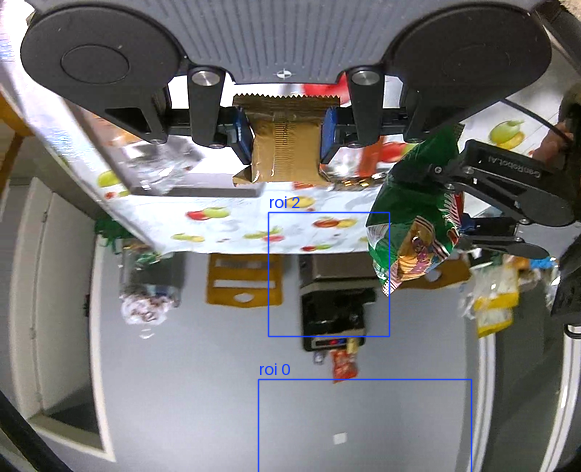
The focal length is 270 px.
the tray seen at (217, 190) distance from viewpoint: 1.2 ft
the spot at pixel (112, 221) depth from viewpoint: 4.7 ft
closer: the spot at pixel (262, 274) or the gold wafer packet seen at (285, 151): the gold wafer packet seen at (285, 151)
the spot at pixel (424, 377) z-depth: 4.4 ft
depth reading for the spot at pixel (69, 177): 5.4 ft
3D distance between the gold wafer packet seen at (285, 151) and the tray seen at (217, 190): 0.9 ft
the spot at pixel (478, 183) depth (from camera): 0.4 ft
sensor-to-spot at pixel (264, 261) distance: 5.2 ft
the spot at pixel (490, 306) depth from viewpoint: 2.7 ft
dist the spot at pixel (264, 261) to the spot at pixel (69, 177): 5.6 ft
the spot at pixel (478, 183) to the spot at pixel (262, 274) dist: 4.7 ft
